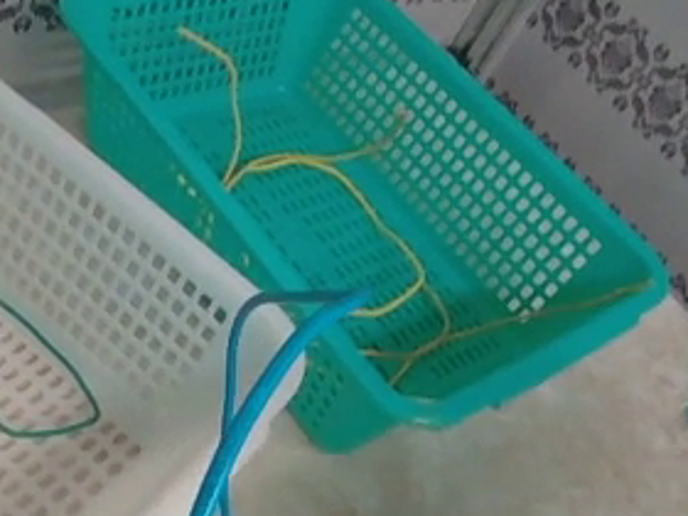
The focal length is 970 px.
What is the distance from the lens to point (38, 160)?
490 mm

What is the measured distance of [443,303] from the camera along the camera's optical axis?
683 mm

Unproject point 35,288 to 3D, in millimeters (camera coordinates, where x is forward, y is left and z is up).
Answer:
(516, 170, -17)

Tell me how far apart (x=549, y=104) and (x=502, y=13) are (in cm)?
9.7

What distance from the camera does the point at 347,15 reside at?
737 mm

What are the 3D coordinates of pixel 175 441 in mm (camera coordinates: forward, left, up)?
(499, 88, -96)

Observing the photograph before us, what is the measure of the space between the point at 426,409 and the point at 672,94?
0.51 m

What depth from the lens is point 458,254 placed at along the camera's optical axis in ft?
2.33

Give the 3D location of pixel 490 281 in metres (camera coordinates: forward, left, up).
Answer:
(0.699, -0.098, -0.016)

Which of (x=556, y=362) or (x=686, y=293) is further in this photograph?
(x=686, y=293)

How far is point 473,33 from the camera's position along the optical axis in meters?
0.97

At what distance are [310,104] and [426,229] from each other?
139mm

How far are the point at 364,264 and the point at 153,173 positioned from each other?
0.18 metres

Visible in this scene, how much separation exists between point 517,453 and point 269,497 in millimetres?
178

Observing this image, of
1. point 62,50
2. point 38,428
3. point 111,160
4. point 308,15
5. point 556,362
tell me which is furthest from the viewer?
point 308,15

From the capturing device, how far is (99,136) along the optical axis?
0.62m

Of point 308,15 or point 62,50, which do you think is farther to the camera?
point 308,15

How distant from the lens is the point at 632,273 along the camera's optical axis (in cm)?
63.5

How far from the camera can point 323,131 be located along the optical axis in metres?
0.76

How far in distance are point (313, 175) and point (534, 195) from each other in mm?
156

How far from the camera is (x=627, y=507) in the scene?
0.64m

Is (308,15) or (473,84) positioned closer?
(473,84)

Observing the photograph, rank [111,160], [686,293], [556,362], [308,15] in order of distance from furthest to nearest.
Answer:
1. [686,293]
2. [308,15]
3. [111,160]
4. [556,362]
